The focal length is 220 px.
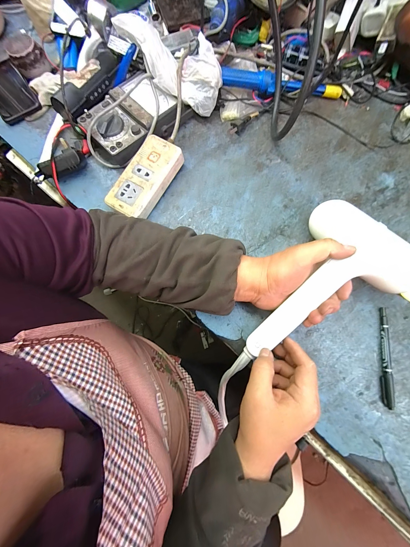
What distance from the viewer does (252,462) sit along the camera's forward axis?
0.252 m

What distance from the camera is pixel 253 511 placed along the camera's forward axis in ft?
0.789

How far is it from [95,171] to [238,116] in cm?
29.9

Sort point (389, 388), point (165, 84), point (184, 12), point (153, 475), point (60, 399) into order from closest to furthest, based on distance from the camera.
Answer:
point (60, 399), point (153, 475), point (389, 388), point (165, 84), point (184, 12)

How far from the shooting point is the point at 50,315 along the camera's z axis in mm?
230

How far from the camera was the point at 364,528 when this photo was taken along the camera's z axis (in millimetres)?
919

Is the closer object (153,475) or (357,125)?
(153,475)

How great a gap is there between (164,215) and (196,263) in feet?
0.509

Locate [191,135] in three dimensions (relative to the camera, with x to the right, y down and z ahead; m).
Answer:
(-0.026, -0.279, 0.420)

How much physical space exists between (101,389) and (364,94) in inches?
26.41

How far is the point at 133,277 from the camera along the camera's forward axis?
296 mm

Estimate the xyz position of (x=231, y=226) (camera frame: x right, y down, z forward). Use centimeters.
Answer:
(4.8, -8.7, 37.5)

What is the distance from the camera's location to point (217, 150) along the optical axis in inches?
16.07

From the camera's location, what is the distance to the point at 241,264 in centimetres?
28.1

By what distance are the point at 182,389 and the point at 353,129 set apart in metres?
0.606

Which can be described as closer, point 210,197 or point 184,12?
point 210,197

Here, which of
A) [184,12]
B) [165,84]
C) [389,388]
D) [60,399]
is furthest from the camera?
[184,12]

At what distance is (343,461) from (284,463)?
0.117m

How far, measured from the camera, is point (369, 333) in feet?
1.059

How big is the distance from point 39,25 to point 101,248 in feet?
1.972

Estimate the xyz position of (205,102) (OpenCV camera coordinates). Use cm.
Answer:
(0.2, -31.5, 37.7)

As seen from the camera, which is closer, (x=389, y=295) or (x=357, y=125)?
(x=389, y=295)

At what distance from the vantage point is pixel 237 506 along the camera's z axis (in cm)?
24.3
